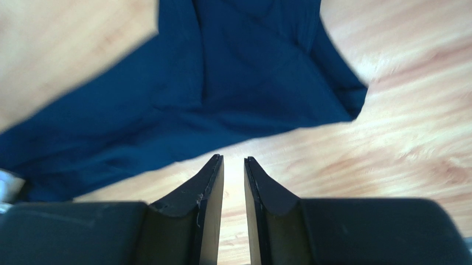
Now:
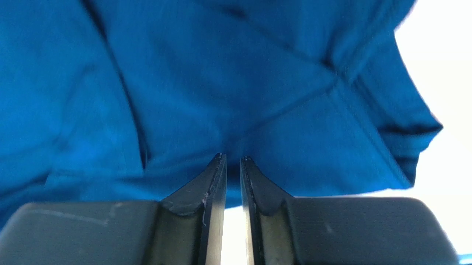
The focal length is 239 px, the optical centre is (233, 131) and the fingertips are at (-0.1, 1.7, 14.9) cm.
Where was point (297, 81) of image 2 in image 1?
[282, 53]
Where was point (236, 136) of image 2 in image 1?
[253, 87]
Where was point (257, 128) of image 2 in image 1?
[264, 82]
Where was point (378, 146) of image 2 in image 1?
[328, 91]
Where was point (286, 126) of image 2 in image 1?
[280, 80]
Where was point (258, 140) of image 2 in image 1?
[264, 89]
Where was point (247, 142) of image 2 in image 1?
[259, 90]
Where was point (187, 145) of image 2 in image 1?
[225, 91]
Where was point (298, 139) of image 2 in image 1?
[286, 88]
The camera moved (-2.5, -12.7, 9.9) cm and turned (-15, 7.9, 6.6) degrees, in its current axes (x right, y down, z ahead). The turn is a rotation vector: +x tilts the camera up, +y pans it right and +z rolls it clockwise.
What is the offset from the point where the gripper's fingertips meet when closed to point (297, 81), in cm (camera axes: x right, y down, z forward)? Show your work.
Match in image 1: (282, 53)
Lens distortion: small
With the camera's turn undone = (282, 53) rotated by (15, -7.9, -6.6) degrees = (238, -26)
Shift in y = -26 - 81 = -107 px
Pixels from centre = -26 - 131 = -157 px
Depth = (focal length * move down - pixels from centre * move ahead) / shift = (239 * (-12.7) - (-157) * 9.9) / (-107) = (-3035.3 - (-1554.3)) / (-107) = -1481 / (-107) = 13.8 cm
Right of the camera = (x - centre x) * depth / focal length = (297 - 233) * 13.8 / 239 = 3.7 cm
Down from the camera = (y - centre y) * depth / focal length = (81 - 131) * 13.8 / 239 = -2.9 cm
From the fingertips = (right, down, depth) - fingertips = (3.7, -2.9, 13.8) - (-0.1, 1.7, 14.9) = (3.8, -4.6, -1.1) cm
Between the fingers? no
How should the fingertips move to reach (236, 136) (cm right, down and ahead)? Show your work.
Match in image 1: (253, 87)
Lens distortion: small
With the camera's turn undone = (253, 87) rotated by (15, -7.9, -6.6) degrees = (211, 17)
Shift in y = 17 - 136 = -119 px
Pixels from centre = 17 - 131 = -114 px
Depth = (focal length * move down - pixels from centre * move ahead) / shift = (239 * (-12.7) - (-114) * 9.9) / (-119) = (-3035.3 - (-1128.6)) / (-119) = -1906.7 / (-119) = 16.0 cm
Right of the camera = (x - centre x) * depth / focal length = (236 - 233) * 16.0 / 239 = 0.2 cm
Down from the camera = (y - centre y) * depth / focal length = (136 - 131) * 16.0 / 239 = 0.3 cm
From the fingertips = (right, down, depth) - fingertips = (0.2, 0.3, 16.0) - (-0.1, 1.7, 14.9) = (0.3, -1.4, 1.1) cm
Between the fingers? no
